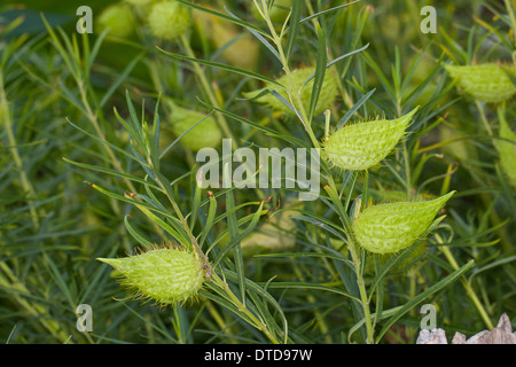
camera distance difference point [510, 71] vs the narrow green leaf at [223, 68]: 0.145 m
point [188, 265] depth from viewpoint: 0.461 m
the green seed pod at [161, 274] distance from lens: 0.464 m
depth at point [206, 271]: 0.471 m
